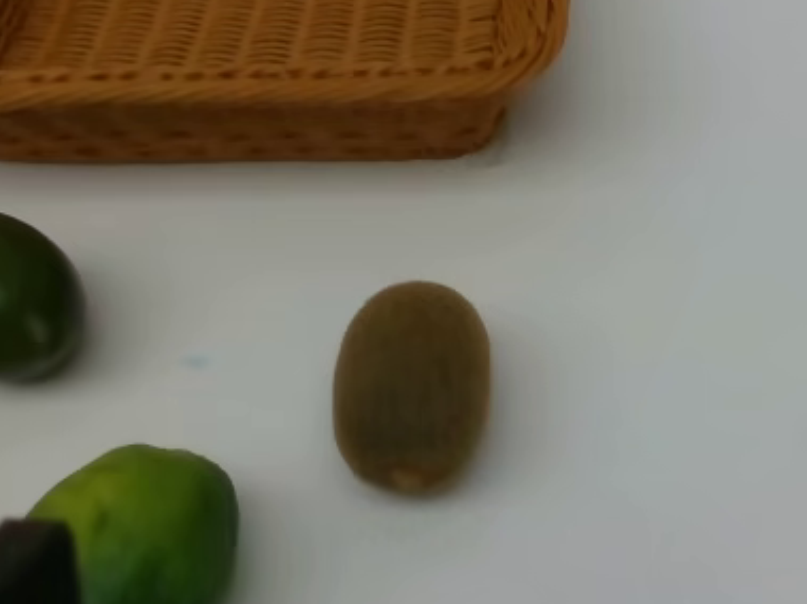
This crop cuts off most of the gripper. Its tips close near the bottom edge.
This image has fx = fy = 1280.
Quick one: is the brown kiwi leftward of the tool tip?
yes
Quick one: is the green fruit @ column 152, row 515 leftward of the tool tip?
yes
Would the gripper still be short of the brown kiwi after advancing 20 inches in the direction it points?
no
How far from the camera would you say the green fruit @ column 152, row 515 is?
That's 15 inches.
